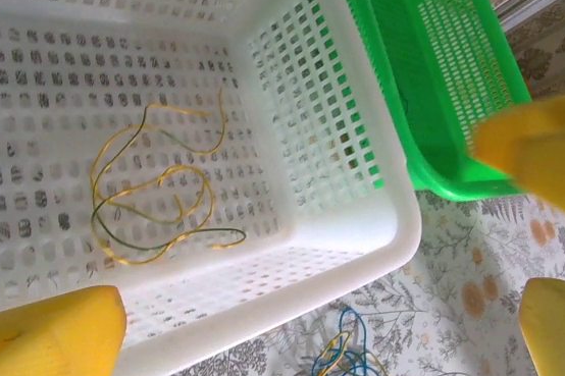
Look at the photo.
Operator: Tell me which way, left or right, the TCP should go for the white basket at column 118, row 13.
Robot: left
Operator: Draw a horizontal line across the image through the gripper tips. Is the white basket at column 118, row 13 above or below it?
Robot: above
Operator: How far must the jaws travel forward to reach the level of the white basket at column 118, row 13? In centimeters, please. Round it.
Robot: 24
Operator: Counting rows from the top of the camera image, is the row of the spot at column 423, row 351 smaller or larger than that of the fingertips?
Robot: larger
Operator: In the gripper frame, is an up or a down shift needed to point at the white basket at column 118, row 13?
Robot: up
